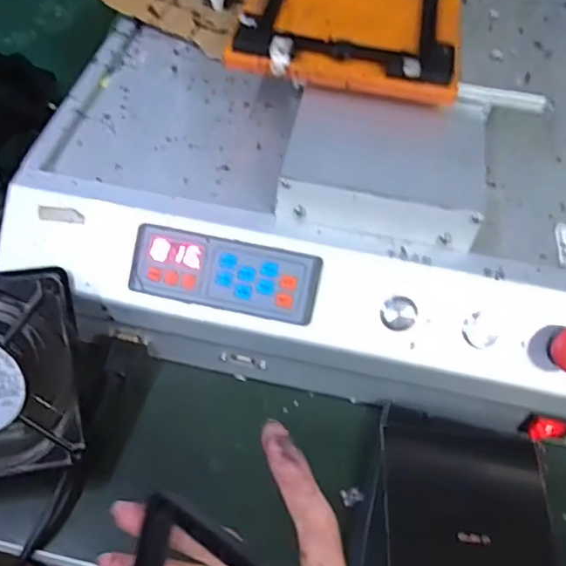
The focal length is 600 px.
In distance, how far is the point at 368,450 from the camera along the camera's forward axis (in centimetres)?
40.9

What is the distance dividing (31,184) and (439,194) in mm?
251

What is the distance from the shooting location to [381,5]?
0.465m

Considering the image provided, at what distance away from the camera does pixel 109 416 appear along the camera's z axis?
15.56 inches

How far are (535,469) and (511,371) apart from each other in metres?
0.080

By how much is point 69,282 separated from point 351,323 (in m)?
0.179

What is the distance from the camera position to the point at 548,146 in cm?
45.5

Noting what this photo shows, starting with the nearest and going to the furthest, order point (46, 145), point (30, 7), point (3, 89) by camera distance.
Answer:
point (46, 145) → point (3, 89) → point (30, 7)

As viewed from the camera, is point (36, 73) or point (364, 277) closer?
point (364, 277)

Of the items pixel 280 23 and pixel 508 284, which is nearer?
pixel 508 284

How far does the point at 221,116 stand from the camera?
0.443 meters

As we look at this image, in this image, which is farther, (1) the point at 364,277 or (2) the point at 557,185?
(2) the point at 557,185

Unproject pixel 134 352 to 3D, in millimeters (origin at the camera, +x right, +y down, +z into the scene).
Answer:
(-105, 49, 417)

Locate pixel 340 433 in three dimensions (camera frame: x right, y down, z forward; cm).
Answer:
(4.1, 10.7, 42.3)

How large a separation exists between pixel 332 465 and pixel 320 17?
0.315 m

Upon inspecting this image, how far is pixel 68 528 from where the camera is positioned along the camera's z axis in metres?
0.358

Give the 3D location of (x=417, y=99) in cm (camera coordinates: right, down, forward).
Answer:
(8.5, -11.6, 40.4)

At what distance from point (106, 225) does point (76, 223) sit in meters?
0.020

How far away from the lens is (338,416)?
42.9 centimetres

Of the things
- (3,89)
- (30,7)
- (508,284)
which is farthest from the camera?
(30,7)

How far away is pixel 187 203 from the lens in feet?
1.262

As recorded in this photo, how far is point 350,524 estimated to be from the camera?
0.373 metres

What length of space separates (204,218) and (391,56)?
15.8 cm
